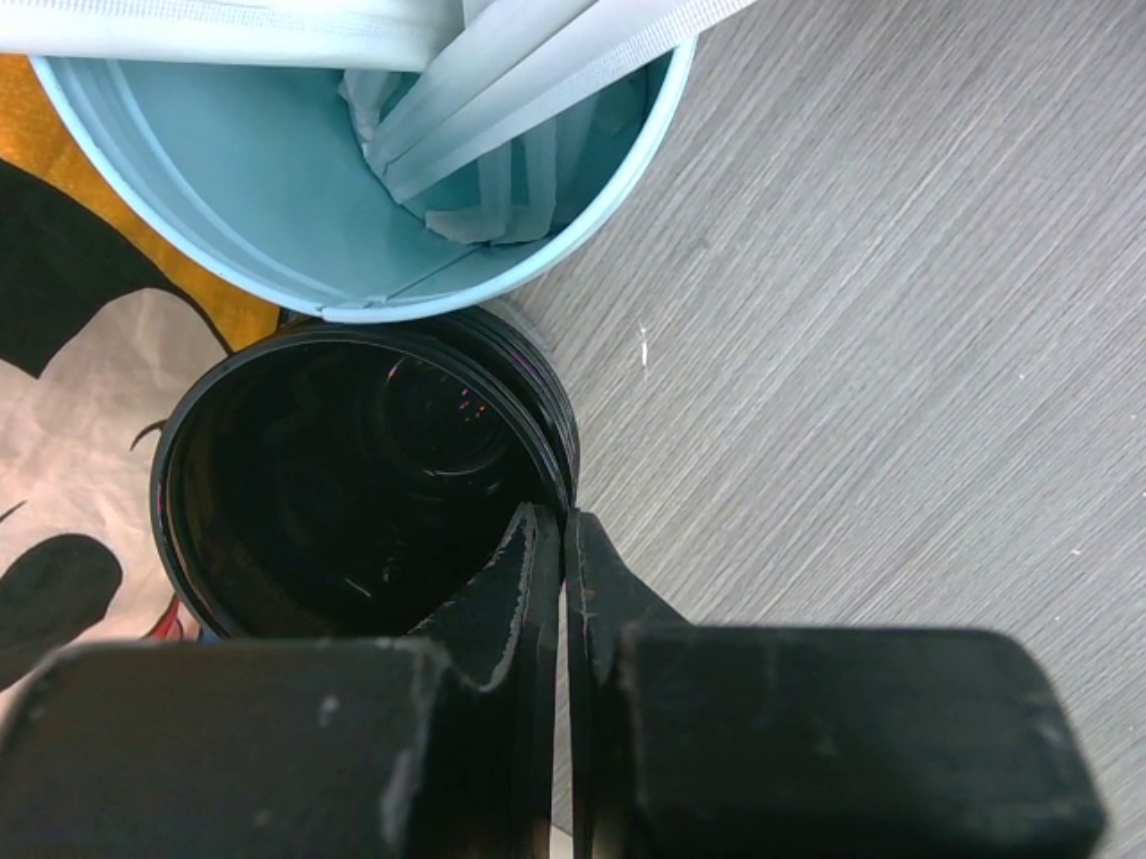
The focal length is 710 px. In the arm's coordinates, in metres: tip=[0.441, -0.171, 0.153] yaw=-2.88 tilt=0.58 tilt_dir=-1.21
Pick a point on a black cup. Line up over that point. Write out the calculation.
Black cup: pixel (344, 473)
Going straight down, the gripper lands at: (584, 378)
Error right in the picture ≈ -0.066 m
Error up in the picture ≈ -0.010 m
Picture right, in the arm's axes = (cos(yaw), sin(yaw)) = (cos(-2.88), sin(-2.88)) = (-0.966, -0.259)
Picture up, in the arm's axes = (-sin(yaw), cos(yaw)) = (0.259, -0.966)
Move = error right × picture right + error up × picture up = -0.066 × (-0.966, -0.259) + (-0.010) × (0.259, -0.966) = (0.061, 0.027) m
Goal = tip + move = (0.441, -0.171) + (0.061, 0.027) = (0.502, -0.144) m
Length of the move = √(0.061² + 0.027²) = 0.067 m
Lined up before the move (within 0.02 m)? 0.067 ≥ 0.02, so no
